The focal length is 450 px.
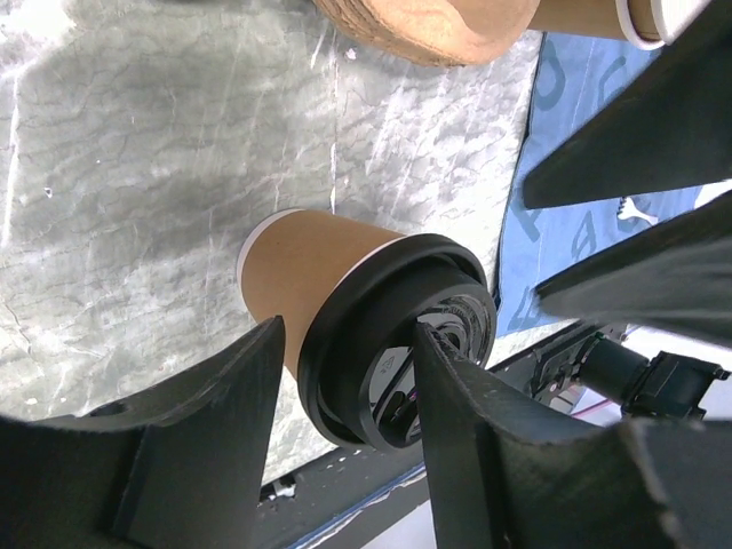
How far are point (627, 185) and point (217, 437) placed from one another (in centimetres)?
15.7

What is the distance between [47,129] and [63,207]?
0.092 ft

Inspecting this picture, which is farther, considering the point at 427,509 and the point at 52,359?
the point at 427,509

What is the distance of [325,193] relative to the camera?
236mm

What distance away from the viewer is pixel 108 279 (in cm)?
18.6

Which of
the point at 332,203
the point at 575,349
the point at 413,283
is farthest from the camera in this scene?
the point at 575,349

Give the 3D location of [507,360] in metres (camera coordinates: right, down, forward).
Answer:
(0.141, 0.082, 0.440)

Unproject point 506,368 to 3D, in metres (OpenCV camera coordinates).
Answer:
(0.138, 0.089, 0.437)

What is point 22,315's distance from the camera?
172 mm

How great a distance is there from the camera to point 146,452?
58 millimetres

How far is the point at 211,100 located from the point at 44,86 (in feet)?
0.188

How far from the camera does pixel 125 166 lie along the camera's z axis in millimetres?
175

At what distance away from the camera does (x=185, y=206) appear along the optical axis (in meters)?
0.195

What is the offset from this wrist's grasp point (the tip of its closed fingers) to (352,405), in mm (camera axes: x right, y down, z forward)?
(2, 23, -7)

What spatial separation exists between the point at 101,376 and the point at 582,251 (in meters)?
0.406

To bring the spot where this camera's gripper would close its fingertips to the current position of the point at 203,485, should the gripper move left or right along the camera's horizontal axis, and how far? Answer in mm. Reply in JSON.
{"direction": "left", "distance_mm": 22}

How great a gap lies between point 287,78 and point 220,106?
3.4cm

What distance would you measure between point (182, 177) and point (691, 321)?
0.190 meters

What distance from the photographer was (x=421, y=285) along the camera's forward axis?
0.149 meters

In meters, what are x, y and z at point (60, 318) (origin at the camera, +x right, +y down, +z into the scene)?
(-0.124, 0.017, 0.181)

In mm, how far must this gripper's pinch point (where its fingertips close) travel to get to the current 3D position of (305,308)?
17

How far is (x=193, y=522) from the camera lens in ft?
0.246

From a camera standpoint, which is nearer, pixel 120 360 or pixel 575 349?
pixel 120 360

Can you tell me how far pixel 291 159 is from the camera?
217 millimetres

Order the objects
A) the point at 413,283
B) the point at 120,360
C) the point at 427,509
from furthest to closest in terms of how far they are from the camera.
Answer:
the point at 427,509 → the point at 120,360 → the point at 413,283

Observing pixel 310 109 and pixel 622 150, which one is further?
pixel 310 109

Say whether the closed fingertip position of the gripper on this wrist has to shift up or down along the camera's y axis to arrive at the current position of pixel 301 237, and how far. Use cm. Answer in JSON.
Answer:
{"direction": "up", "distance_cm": 3.4}
